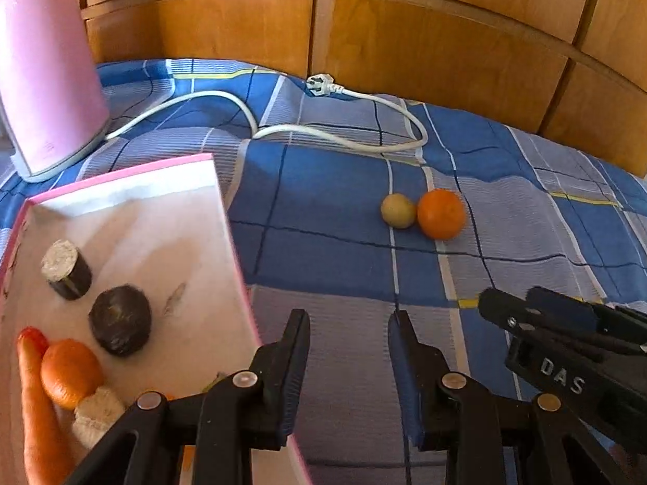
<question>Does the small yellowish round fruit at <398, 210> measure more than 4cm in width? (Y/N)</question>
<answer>N.</answer>
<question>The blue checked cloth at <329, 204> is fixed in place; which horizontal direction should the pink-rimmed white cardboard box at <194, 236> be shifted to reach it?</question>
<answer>Right.</answer>
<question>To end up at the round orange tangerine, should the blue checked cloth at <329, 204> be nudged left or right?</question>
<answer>Right.</answer>
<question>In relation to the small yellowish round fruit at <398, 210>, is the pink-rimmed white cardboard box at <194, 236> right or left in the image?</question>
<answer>Left.</answer>
